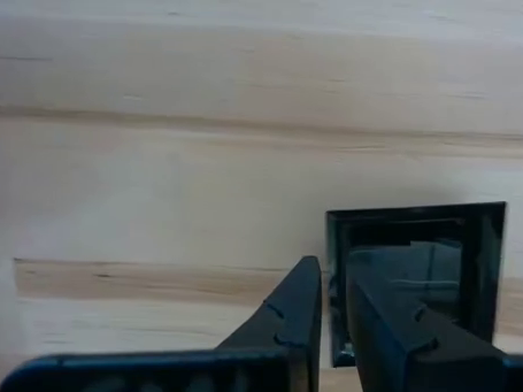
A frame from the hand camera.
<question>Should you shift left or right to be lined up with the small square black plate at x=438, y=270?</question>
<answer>Right.</answer>
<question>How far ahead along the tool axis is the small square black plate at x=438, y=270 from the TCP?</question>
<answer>0.023 metres.</answer>
